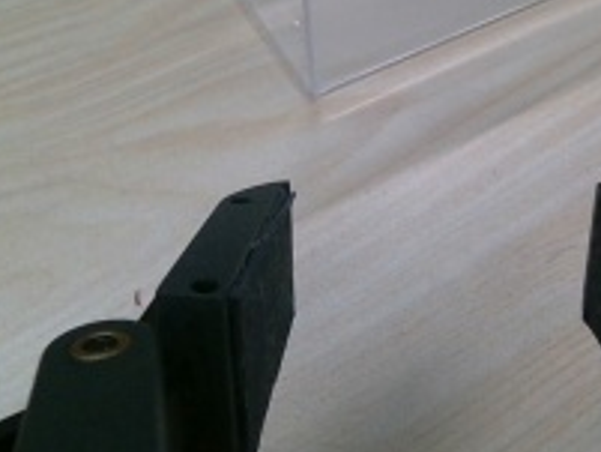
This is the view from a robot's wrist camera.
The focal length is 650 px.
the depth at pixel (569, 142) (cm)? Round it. 17 cm
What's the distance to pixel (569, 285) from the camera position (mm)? 149 mm
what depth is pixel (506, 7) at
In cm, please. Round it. 19 cm
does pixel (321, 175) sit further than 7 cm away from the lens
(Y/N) Y
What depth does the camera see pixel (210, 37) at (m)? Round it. 0.20 m
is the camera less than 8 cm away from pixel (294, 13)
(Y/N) N
